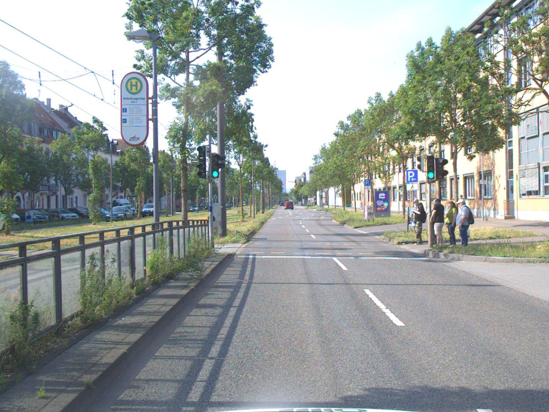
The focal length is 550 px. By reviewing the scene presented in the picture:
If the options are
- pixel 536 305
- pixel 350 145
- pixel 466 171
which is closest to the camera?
pixel 536 305

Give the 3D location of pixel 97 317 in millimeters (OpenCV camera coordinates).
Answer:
(-1999, 1203, 6364)

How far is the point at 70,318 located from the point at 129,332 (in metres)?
0.64

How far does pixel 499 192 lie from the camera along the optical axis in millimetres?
38863

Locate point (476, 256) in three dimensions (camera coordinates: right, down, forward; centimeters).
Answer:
(548, 131, 1483)

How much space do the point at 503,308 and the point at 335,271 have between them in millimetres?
5059

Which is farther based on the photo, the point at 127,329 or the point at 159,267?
the point at 159,267

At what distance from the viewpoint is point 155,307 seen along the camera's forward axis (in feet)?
24.9

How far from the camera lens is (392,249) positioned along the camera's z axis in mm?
19757

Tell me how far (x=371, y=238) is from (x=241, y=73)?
11713mm

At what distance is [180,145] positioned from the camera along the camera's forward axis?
16548mm

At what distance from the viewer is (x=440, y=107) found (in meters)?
26.7

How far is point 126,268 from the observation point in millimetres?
7986

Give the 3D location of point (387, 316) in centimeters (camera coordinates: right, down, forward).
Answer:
(157, 147, 767)

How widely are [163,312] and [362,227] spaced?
29497 millimetres

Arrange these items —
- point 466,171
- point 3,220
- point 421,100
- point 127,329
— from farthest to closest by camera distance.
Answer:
point 466,171, point 3,220, point 421,100, point 127,329

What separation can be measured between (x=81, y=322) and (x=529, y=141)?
33.9 metres

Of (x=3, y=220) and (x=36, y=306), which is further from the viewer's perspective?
(x=3, y=220)

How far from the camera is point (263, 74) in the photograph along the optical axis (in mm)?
17751

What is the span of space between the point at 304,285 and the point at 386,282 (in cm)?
175

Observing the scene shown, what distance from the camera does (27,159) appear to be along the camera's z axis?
53.8 metres

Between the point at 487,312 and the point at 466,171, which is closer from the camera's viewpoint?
the point at 487,312

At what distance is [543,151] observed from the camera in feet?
106
